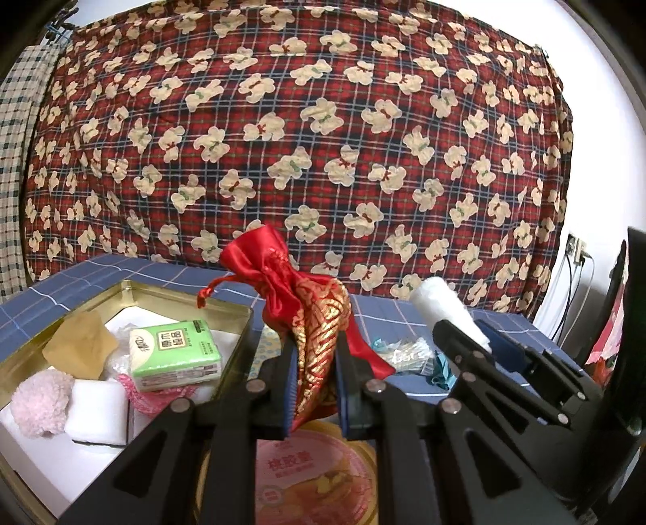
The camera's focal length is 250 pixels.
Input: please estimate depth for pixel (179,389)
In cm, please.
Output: 14.0 cm
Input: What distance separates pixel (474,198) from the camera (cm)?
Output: 44.6 cm
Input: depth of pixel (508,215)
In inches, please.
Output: 17.4 in
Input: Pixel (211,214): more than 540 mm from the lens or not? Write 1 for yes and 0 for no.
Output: 0
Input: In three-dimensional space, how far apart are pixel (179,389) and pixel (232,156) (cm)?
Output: 38.8 cm
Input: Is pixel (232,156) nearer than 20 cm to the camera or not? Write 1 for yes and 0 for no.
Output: 0
